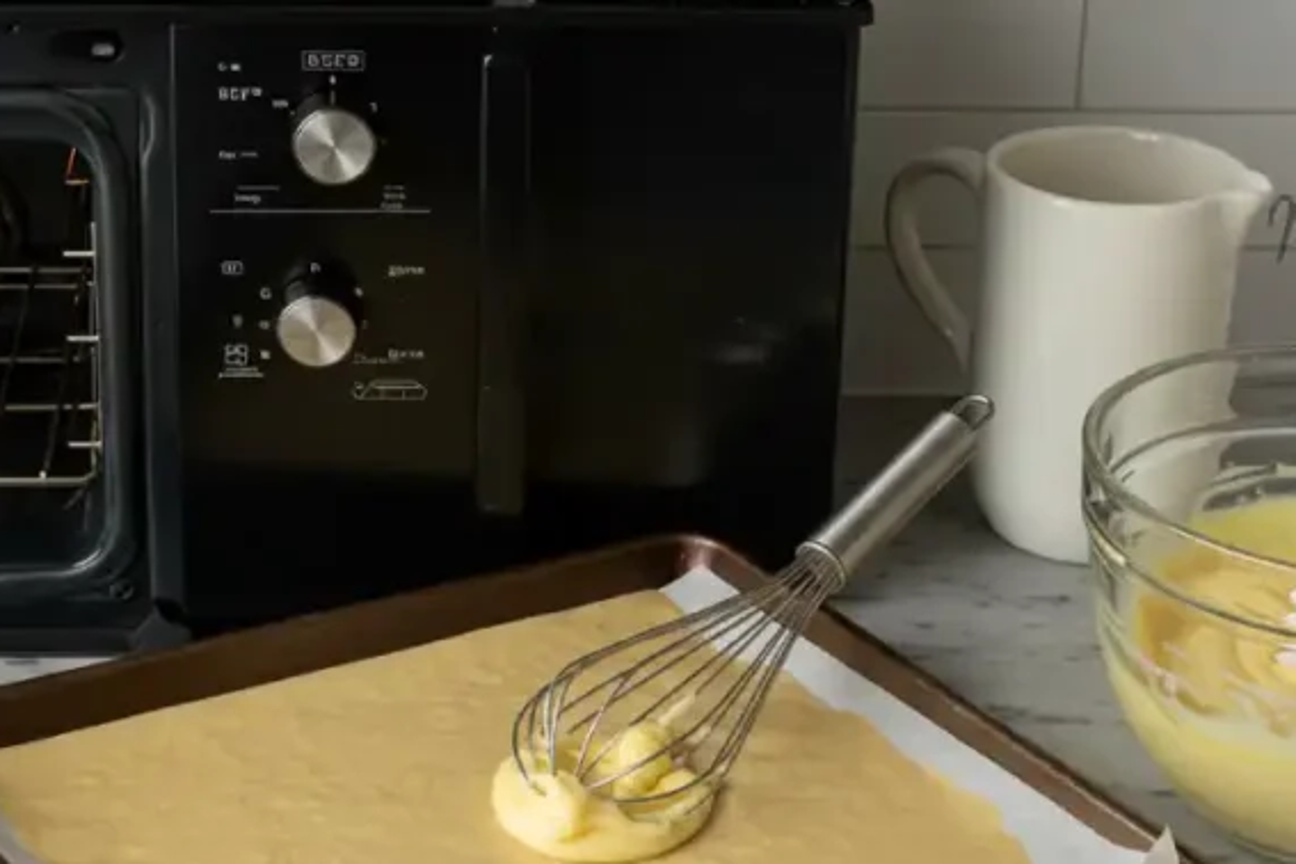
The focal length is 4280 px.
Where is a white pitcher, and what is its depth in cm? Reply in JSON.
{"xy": [1073, 291], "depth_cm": 160.4}
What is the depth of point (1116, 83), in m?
1.761
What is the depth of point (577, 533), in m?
1.587
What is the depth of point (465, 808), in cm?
145.7
